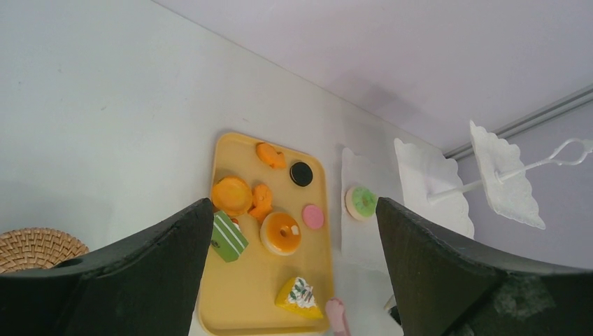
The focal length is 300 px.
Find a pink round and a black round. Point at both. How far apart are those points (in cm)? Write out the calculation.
Pink round: pixel (314, 218), depth ≈ 54.4 cm
Black round: pixel (301, 173), depth ≈ 56.6 cm
Gap across the image ≈ 8.5 cm
Depth gap = 56.6 - 54.4 = 2.2 cm
Straight-line distance = sqrt(gap across the image^2 + depth gap^2) = sqrt(8.5^2 + 2.2^2) = 8.8 cm
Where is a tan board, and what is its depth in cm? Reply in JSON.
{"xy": [241, 283], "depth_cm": 42.7}
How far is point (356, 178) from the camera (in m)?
0.660
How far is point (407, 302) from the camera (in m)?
0.111
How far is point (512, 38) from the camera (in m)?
0.587
